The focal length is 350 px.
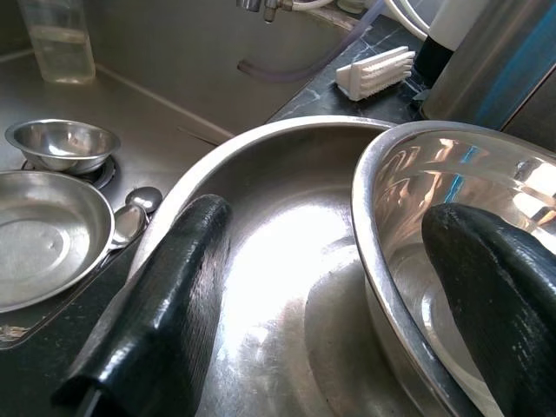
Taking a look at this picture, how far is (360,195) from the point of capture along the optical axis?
0.323 ft

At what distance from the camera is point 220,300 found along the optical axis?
0.285 ft

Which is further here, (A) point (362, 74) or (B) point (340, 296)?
(A) point (362, 74)

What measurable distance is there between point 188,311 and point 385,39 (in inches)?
14.18

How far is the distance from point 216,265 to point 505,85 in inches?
8.20

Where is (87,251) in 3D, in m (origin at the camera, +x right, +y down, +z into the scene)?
(-0.201, 0.051, 0.363)

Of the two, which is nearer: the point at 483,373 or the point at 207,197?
the point at 483,373

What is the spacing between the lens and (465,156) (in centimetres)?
14.4

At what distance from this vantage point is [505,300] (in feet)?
0.21

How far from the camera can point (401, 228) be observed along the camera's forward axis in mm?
150

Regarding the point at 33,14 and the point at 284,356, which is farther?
the point at 33,14

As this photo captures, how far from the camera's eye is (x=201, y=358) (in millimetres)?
69

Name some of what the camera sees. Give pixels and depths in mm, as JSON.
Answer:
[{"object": "big outer bowl", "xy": [261, 287], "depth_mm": 128}, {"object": "white scrub brush", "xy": [375, 71], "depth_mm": 245}, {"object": "smaller bowl", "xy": [407, 234], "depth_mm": 151}, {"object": "shallow steel plate", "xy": [43, 235], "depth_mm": 363}, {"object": "little steel cup", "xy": [63, 144], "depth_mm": 446}]

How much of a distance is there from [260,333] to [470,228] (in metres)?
0.07

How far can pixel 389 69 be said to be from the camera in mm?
257

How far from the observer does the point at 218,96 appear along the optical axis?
0.52 meters

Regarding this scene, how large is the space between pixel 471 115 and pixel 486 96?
0.01 m

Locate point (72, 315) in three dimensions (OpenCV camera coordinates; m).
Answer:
(-0.058, 0.032, 0.097)
